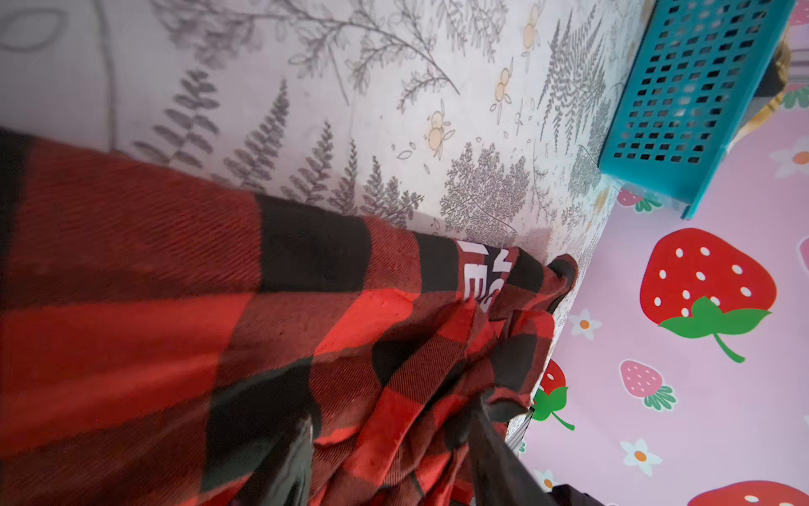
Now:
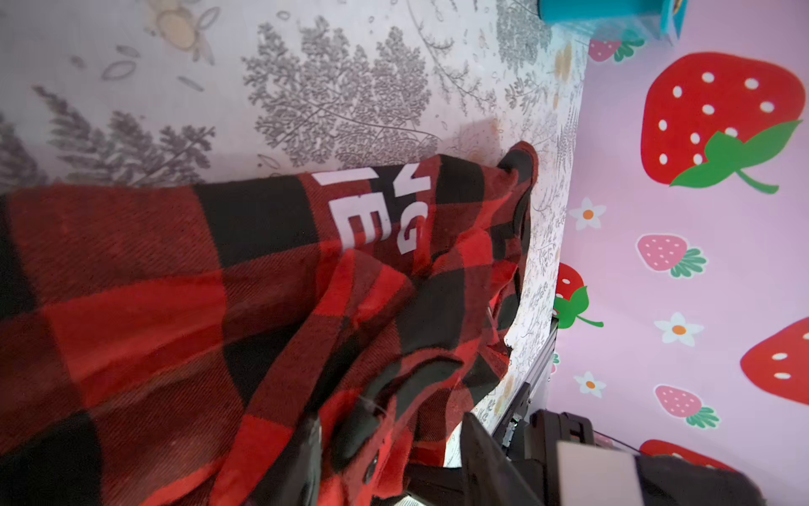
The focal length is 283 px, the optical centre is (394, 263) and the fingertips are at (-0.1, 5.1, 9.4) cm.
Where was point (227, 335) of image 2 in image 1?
[383, 335]
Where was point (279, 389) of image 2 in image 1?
[415, 378]
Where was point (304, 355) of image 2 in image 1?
[434, 360]
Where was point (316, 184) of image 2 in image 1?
[460, 249]
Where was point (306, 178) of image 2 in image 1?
[457, 244]
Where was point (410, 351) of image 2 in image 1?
[498, 384]
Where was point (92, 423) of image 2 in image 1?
[310, 367]
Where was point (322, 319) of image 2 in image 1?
[445, 341]
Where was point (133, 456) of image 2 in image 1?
[332, 401]
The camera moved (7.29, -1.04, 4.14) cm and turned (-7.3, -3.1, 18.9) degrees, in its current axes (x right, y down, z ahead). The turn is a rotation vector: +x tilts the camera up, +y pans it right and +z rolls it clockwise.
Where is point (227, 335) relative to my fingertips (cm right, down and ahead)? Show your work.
Match in image 1: (383, 335)
Lens distortion: small
Without the rotation = (383, 335) rotated by (7.3, 3.1, -18.9) degrees = (416, 296)
Parallax in x = 416 - 227 = 189 px
Pixels from centre = 416 - 394 = 22 px
Depth = (focal length * move right - pixels from centre * move ahead) / parallax = (283 * 7.29 - 22 * 4.14) / 189 = (2063.07 - 91.08) / 189 = 1971.99 / 189 = 10.4 cm
Right of the camera: about -6.1 cm
Down from the camera: about 2.4 cm
Offset = (right, down, depth) - fingertips = (-6.1, 2.4, 10.4) - (-0.1, 5.1, 9.4) = (-6.0, -2.7, 1.0) cm
Between the fingers? no
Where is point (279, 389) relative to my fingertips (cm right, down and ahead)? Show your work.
Match in image 1: (415, 378)
Lens distortion: small
Without the rotation = (415, 378) rotated by (7.3, 3.1, -18.9) degrees = (458, 324)
Parallax in x = 458 - 279 = 179 px
Pixels from centre = 458 - 394 = 64 px
Depth = (focal length * move right - pixels from centre * move ahead) / parallax = (283 * 7.29 - 64 * 4.14) / 179 = (2063.07 - 264.96) / 179 = 1798.11 / 179 = 10.0 cm
Right of the camera: about -4.1 cm
Down from the camera: about 4.2 cm
Offset = (right, down, depth) - fingertips = (-4.1, 4.2, 10.0) - (-0.1, 5.1, 9.4) = (-4.0, -0.9, 0.6) cm
Between the fingers? maybe
